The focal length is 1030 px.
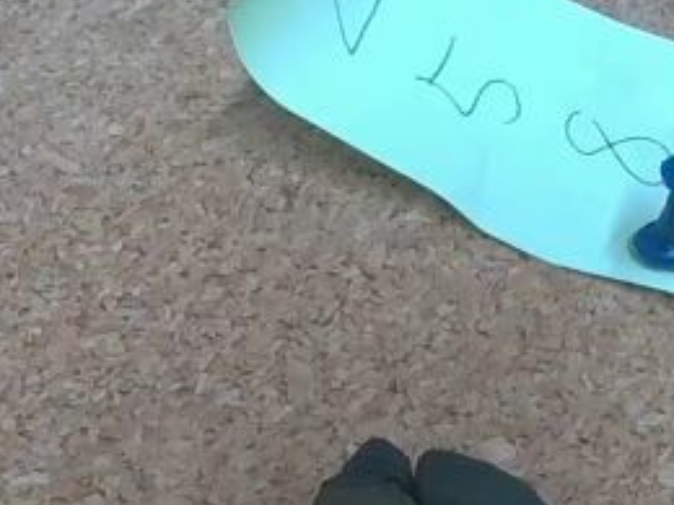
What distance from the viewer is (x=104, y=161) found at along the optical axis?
135 mm

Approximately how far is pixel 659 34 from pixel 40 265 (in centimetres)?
10.1

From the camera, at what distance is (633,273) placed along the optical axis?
129mm

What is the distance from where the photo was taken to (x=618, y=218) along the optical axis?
0.443ft

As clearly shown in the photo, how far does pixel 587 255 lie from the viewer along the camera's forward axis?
130 mm

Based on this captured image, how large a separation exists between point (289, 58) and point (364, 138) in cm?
1.5

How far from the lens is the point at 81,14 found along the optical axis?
155mm

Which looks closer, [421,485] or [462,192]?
[421,485]

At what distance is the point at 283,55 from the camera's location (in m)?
0.142

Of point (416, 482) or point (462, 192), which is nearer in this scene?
point (416, 482)

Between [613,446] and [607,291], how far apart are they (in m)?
0.023

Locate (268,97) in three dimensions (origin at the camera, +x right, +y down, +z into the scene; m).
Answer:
(-0.010, -0.021, 0.146)

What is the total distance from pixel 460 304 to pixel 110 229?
4.4 centimetres

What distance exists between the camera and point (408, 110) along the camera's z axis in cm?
14.4

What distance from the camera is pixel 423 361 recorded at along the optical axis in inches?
4.64

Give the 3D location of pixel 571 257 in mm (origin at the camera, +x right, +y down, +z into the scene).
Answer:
(29, 1, 130)

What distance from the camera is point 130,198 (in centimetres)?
13.1

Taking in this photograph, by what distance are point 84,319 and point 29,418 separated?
0.014 meters

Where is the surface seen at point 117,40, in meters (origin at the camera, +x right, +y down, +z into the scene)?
(-0.031, -0.030, 0.152)

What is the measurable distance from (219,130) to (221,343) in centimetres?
3.6
